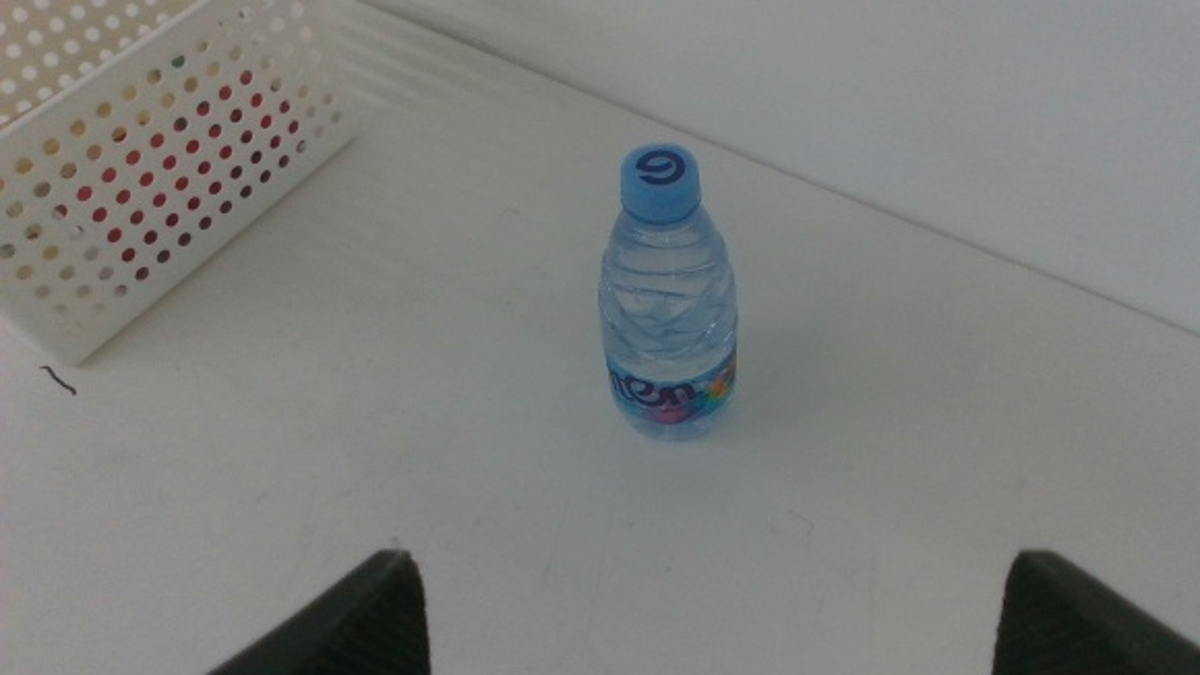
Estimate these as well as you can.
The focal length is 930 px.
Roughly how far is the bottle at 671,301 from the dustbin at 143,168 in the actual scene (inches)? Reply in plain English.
Straight-line distance, the bottle at 671,301 to the dustbin at 143,168: 11.7 inches.

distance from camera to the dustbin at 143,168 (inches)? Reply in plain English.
The camera is separated from the dustbin at 143,168 by 19.2 inches.

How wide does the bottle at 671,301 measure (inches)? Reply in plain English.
The estimated width of the bottle at 671,301 is 2.4 inches.

